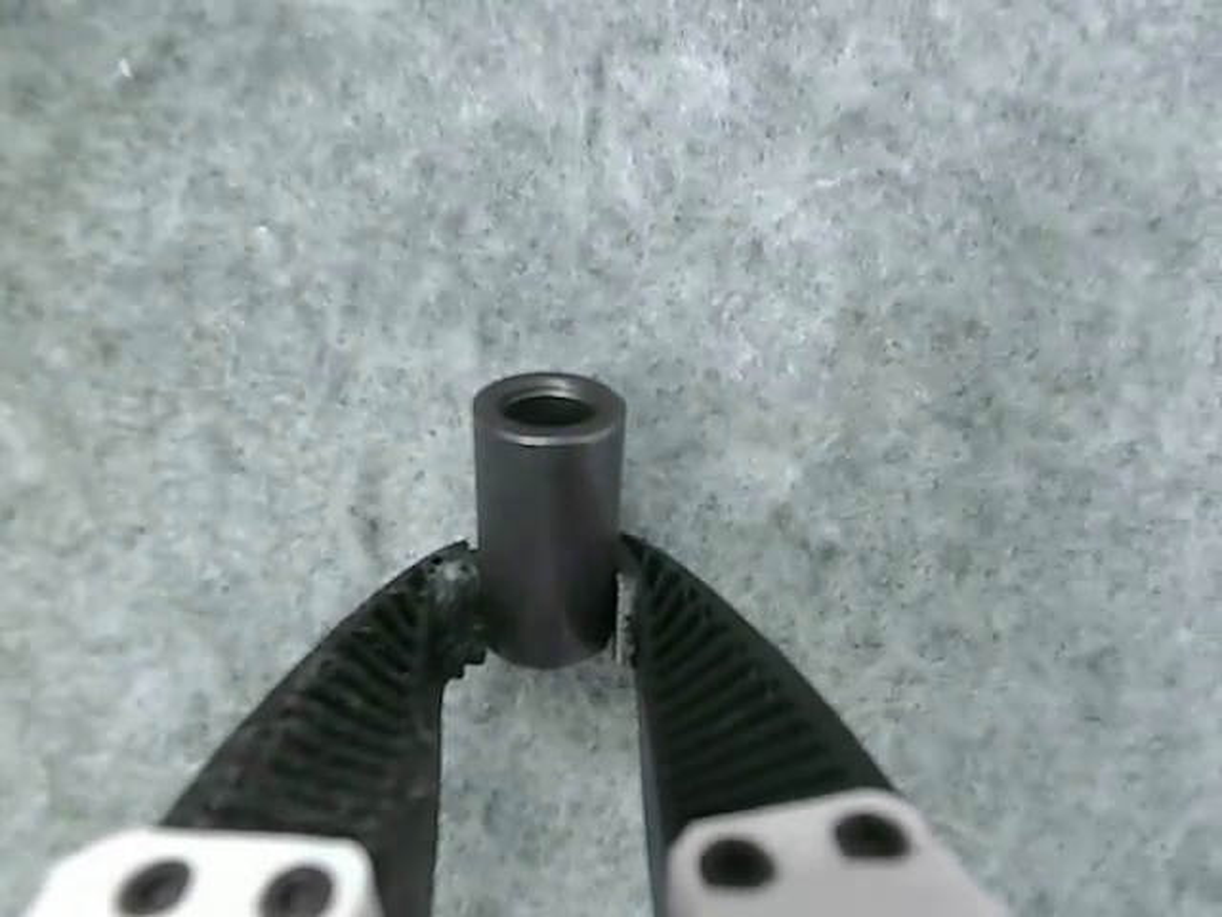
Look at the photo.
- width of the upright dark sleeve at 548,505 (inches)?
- 0.7 in.
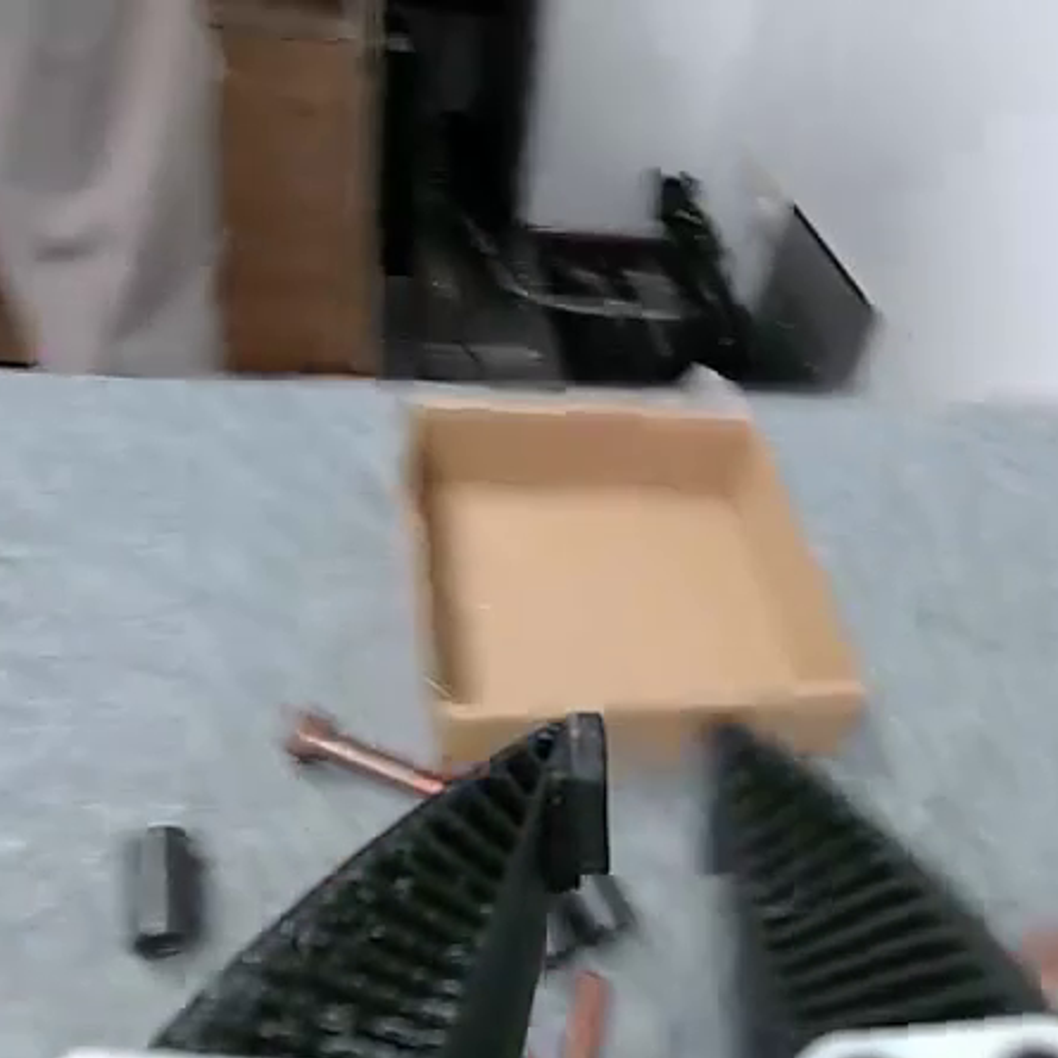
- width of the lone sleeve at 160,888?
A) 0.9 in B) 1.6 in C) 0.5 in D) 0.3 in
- A
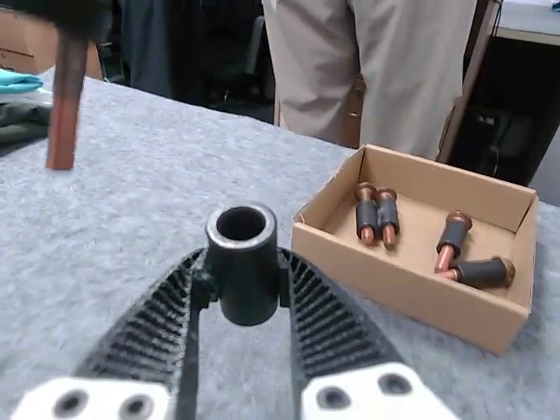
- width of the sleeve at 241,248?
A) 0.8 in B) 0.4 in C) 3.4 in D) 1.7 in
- A
